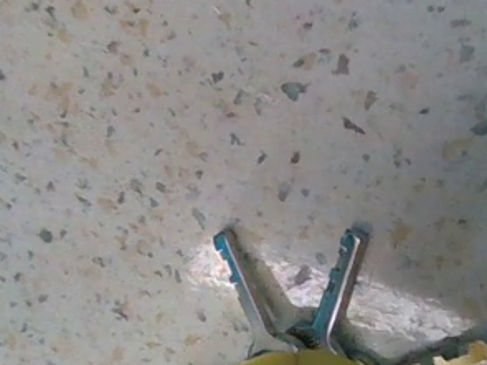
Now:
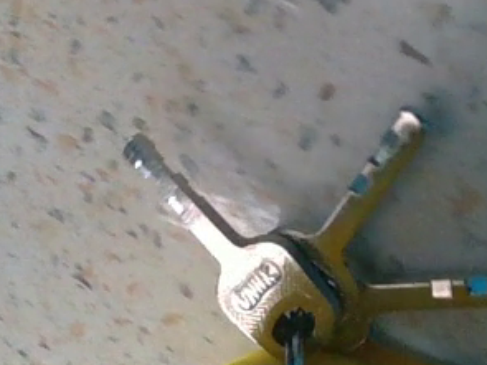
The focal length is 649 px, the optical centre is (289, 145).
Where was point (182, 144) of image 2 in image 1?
[193, 201]
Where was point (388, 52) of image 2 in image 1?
[336, 126]
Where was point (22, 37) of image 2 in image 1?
[70, 125]
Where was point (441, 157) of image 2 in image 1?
[379, 201]
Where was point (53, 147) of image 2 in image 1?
[95, 209]
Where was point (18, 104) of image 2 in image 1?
[68, 177]
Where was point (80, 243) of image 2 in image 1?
[118, 283]
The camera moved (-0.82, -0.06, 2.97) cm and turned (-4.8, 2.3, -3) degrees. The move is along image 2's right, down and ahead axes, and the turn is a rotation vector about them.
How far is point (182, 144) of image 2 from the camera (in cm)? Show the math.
Same point in image 1: (193, 201)
Lens distortion: small
With the camera's turn undone = (193, 201) rotated by (4.8, -2.3, 3) degrees = (165, 141)
Disparity in x = 165 - 182 = -17 px
Pixels from centre = 165 - 289 = -124 px
Depth = (focal length · move right - pixels from centre · move ahead) / disparity = (649 · (-0.82) - (-124) · 2.97) / (-17) = (-532.18 - (-368.28)) / (-17) = -163.9 / (-17) = 9.6 cm
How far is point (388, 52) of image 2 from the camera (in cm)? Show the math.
Same point in image 1: (336, 126)
Lens distortion: small
With the camera's turn undone = (336, 126) rotated by (4.8, -2.3, 3) degrees = (312, 73)
Disparity in x = 312 - 388 = -76 px
Pixels from centre = 312 - 289 = 23 px
Depth = (focal length · move right - pixels from centre · move ahead) / disparity = (649 · (-0.82) - 23 · 2.97) / (-76) = (-532.18 - 68.31) / (-76) = -600.49 / (-76) = 7.9 cm
